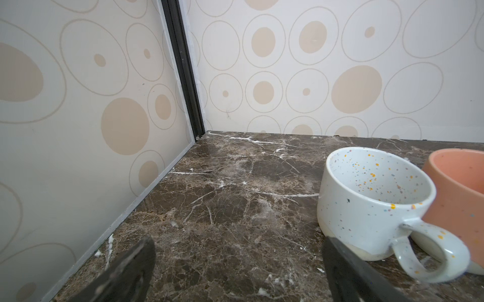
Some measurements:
Would a 1.4 inches advance of the TCP along its approach vector fall short of the speckled white mug located at (x=367, y=199)? Yes
